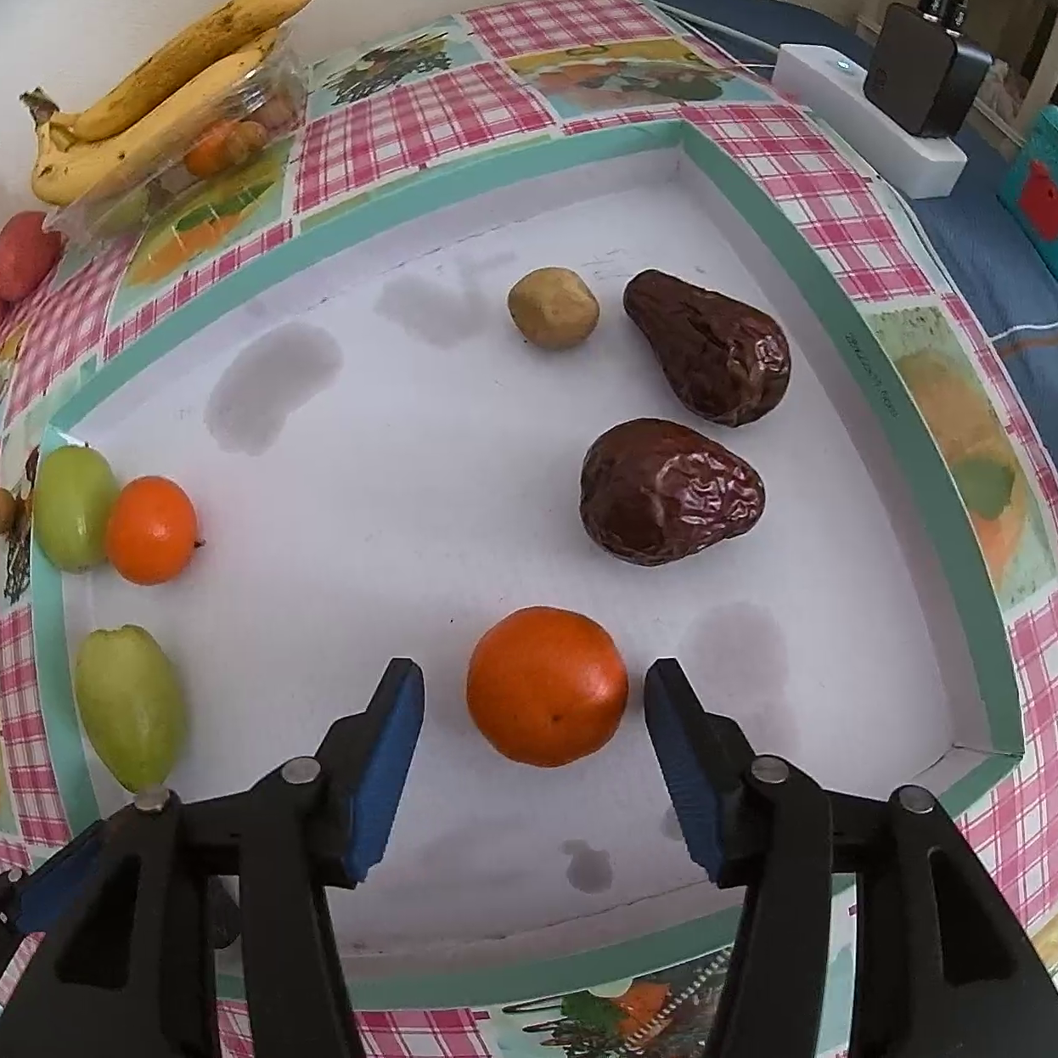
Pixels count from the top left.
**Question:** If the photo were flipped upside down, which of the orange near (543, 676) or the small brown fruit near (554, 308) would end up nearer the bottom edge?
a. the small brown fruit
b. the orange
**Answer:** a. the small brown fruit

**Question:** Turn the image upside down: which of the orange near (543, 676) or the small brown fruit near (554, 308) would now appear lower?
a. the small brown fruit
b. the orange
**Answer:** a. the small brown fruit

